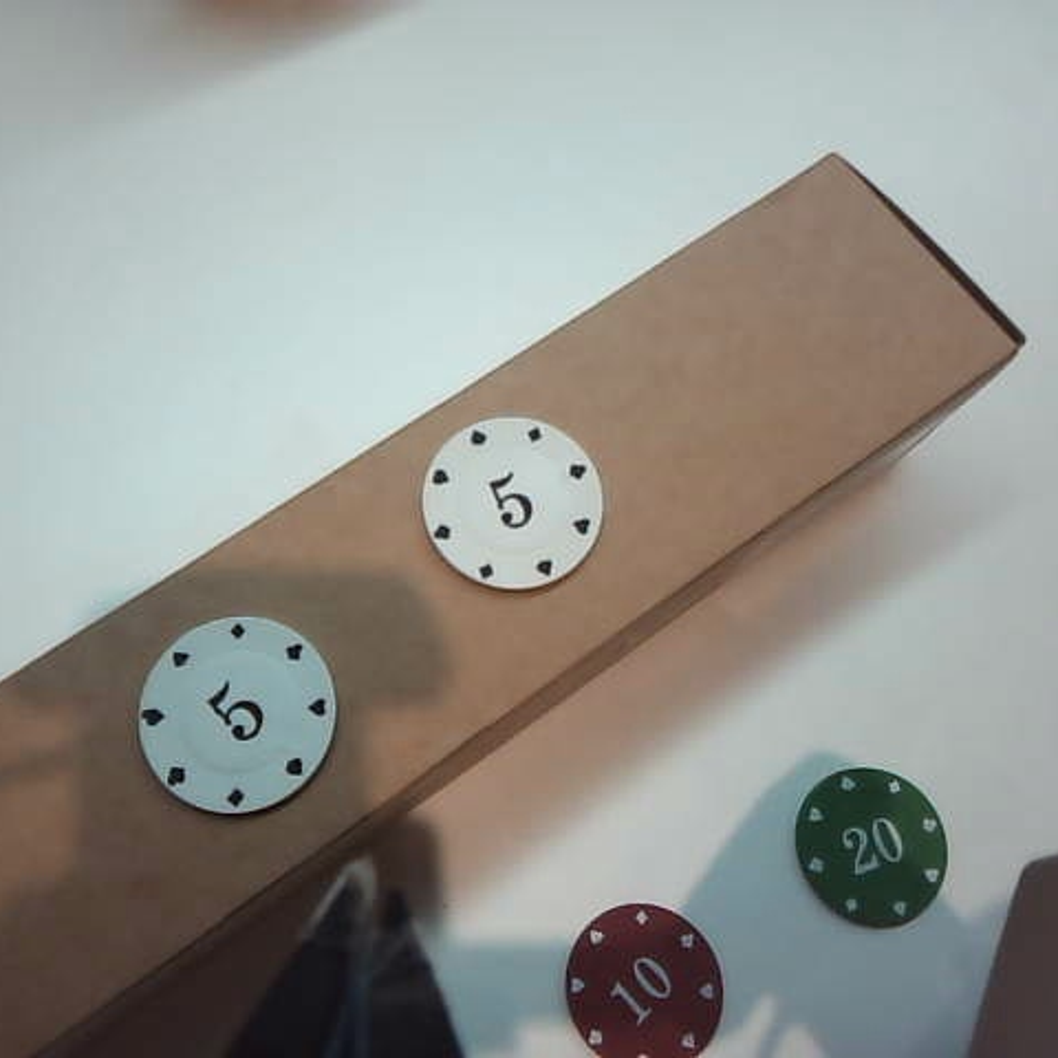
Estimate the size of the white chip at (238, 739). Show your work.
Actual size ≈ 3.8 cm
Endpoints: (238, 618), (238, 812)
Size in the image = 812 - 618 = 194 px
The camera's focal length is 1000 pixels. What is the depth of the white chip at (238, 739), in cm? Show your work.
Distance = focal length * actual size / size in the image = 1000 * 3.8 / 194 = 19.6 cm
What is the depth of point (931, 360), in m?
0.23
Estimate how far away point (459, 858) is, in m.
0.26
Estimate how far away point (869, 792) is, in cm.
26.3
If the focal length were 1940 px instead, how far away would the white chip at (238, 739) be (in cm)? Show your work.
Distance = focal length * actual size / size in the image = 1940 * 3.8 / 194 = 38.0 cm
